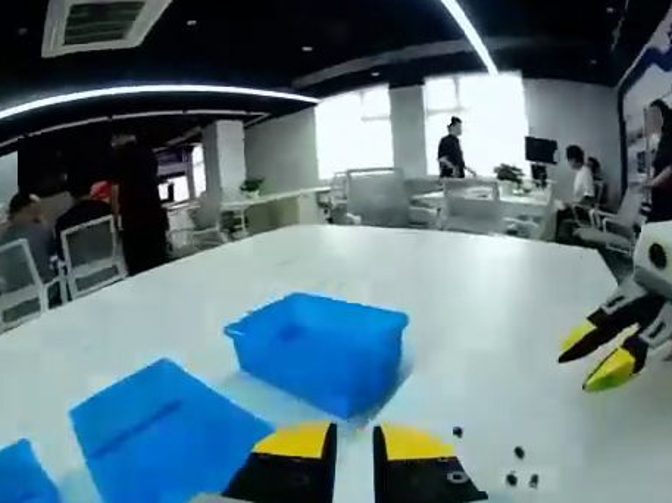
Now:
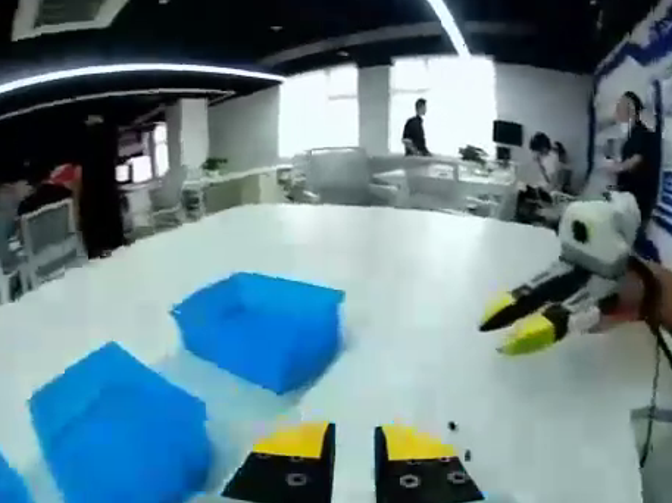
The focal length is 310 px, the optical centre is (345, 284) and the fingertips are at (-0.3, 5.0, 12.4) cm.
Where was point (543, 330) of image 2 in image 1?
[624, 364]
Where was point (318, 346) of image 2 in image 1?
[383, 370]
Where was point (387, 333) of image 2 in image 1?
[450, 357]
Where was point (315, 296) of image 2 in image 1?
[378, 319]
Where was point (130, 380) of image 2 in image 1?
[185, 397]
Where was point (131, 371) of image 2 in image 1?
[187, 388]
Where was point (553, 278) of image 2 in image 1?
[628, 304]
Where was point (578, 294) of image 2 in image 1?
[654, 325]
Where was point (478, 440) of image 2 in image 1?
[547, 467]
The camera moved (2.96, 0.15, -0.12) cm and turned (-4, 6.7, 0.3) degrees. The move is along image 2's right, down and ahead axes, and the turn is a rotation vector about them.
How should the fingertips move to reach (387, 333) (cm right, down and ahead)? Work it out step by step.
Same point in image 1: (450, 357)
Lens distortion: too large to triangulate
Depth ~ 35.0 cm
Right of the camera = (x - centre x) * depth / focal length = (387 - 345) * 35.0 / 310 = 4.7 cm
Down from the camera = (y - centre y) * depth / focal length = (333 - 284) * 35.0 / 310 = 5.5 cm
Offset = (right, down, depth) - fingertips = (4.7, 5.5, 35.0) - (-0.3, 5.0, 12.4) = (5.0, 0.5, 22.6) cm
Would closing now pinch that exact spot? no
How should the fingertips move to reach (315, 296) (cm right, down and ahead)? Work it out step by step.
Same point in image 1: (378, 319)
Lens distortion: small
Corrected for the turn = (378, 319) rotated by (4, -6.7, -0.3) degrees = (342, 297)
Parallax in x = 342 - 315 = 27 px
Pixels from centre = 342 - 345 = -3 px
Depth = (focal length * move right - pixels from centre * move ahead) / parallax = (310 * 2.96 - (-3) * (-0.12)) / 27 = (917.6 - 0.36) / 27 = 917.24 / 27 = 34.0 cm
Right of the camera = (x - centre x) * depth / focal length = (315 - 345) * 34.0 / 310 = -3.3 cm
Down from the camera = (y - centre y) * depth / focal length = (296 - 284) * 34.0 / 310 = 1.3 cm
Offset = (right, down, depth) - fingertips = (-3.3, 1.3, 34.0) - (-0.3, 5.0, 12.4) = (-3.0, -3.7, 21.6) cm
Would closing now pinch that exact spot? no
